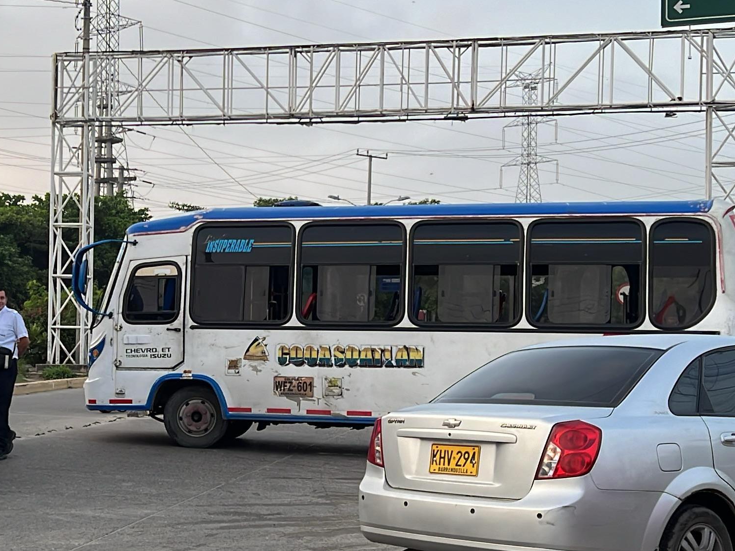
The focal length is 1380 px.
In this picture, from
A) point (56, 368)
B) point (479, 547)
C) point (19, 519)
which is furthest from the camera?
point (56, 368)

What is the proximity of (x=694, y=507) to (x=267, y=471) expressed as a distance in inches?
287

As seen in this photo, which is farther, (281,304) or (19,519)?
(281,304)

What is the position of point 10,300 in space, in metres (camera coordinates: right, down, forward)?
(-16.02, 1.07, 60.69)

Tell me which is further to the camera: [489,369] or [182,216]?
[182,216]

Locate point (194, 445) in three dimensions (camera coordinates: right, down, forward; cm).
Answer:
(-204, 201, 1622)

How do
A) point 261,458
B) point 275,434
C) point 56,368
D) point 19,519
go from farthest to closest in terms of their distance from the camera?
1. point 56,368
2. point 275,434
3. point 261,458
4. point 19,519

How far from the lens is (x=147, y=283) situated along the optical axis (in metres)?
16.6

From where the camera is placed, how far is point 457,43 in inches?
1142

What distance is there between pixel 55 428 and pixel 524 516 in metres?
12.4

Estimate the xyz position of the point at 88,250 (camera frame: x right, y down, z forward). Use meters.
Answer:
(-3.59, -0.33, 17.62)

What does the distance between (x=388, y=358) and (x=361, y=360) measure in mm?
305

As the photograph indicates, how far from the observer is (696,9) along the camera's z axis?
87.8 feet

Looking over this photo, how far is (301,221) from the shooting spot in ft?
53.4

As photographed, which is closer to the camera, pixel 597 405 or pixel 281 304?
pixel 597 405

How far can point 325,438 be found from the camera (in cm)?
1849

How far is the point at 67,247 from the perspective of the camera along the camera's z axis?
35830mm

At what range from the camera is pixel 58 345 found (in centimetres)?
3165

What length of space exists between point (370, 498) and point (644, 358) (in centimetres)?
161

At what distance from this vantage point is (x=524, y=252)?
51.2 ft

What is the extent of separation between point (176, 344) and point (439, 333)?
10.3 ft

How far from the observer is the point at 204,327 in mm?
16290

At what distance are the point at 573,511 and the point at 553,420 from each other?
47 centimetres
